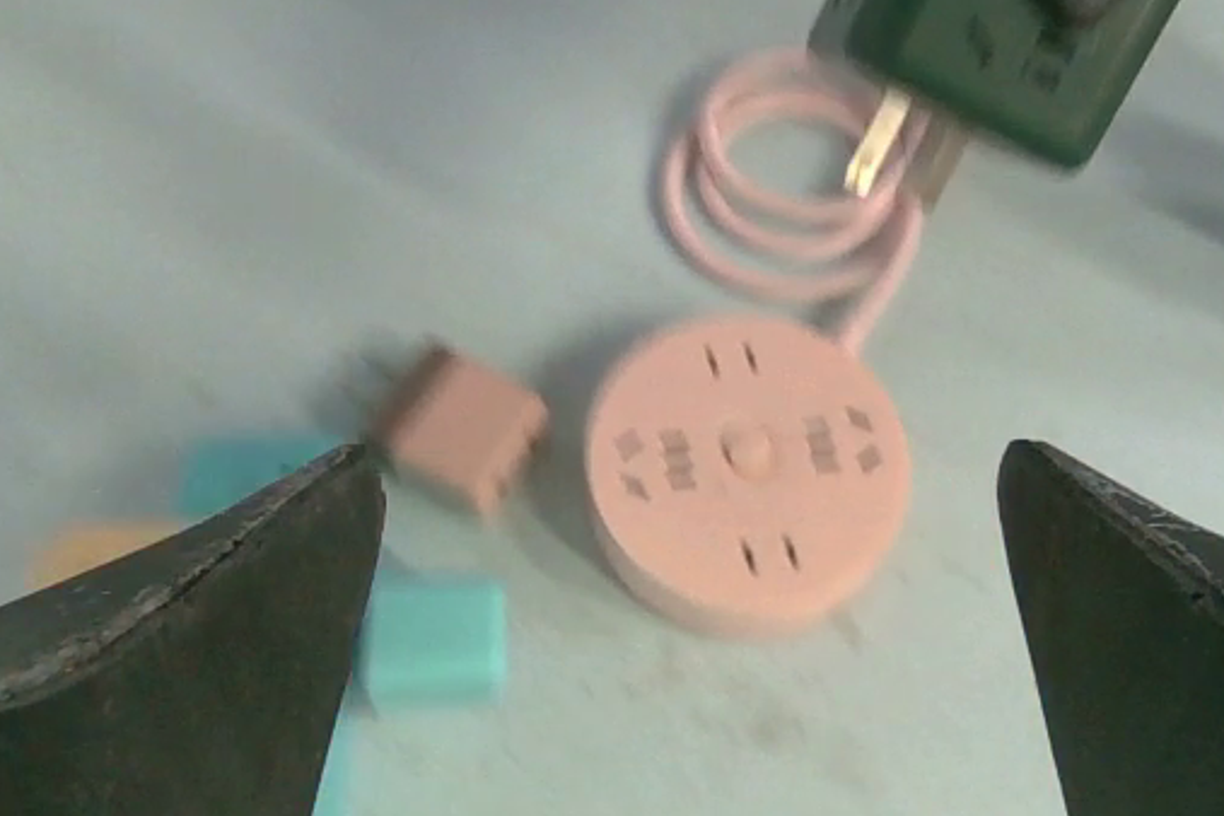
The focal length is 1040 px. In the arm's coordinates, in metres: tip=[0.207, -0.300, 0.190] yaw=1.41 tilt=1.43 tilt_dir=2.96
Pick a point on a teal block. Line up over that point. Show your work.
Teal block: at (433, 640)
Where the gripper would land: (639, 721)
Gap right in the picture: about -0.052 m
Gap up in the picture: about 0.005 m
Picture right, in the arm's axes = (cos(yaw), sin(yaw)) = (cos(1.41), sin(1.41)) = (0.160, 0.987)
Picture up, in the arm's axes = (-sin(yaw), cos(yaw)) = (-0.987, 0.160)
Move = gap right * picture right + gap up * picture up = -0.052 * (0.160, 0.987) + 0.005 * (-0.987, 0.160) = (-0.013, -0.051) m
Goal = tip + move = (0.207, -0.300) + (-0.013, -0.051) = (0.194, -0.351) m
Distance to move = sqrt((-0.013)^2 + (-0.051)^2) = 0.053 m
Lined up already (within 0.02 m)? 0.053 >= 0.02, so no
